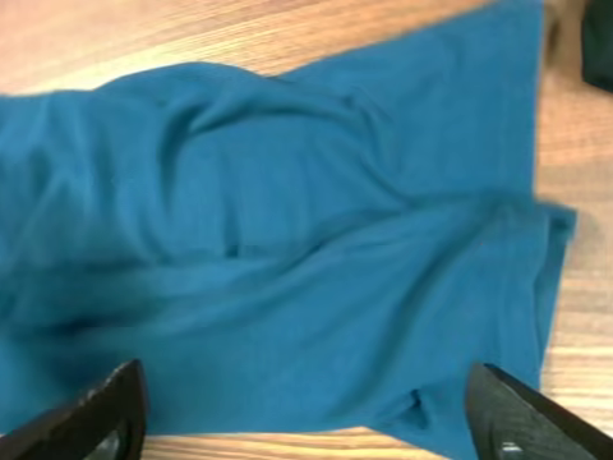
Distance from pixel (210, 436) to pixel (387, 267)? Use mm.
202 mm
Range to pixel (276, 284)? Use mm.
309 mm
Quick one: depth of pixel (439, 104)? Use mm.
291 mm
How far is pixel (475, 156) away from pixel (266, 436)? Use mm.
261 mm
How far apart are pixel (439, 104) and pixel (276, 284) in real space, point to point? Use mm.
175 mm
Work out how far pixel (552, 240) is from the camera's viewpoint. Use mm.
262 mm
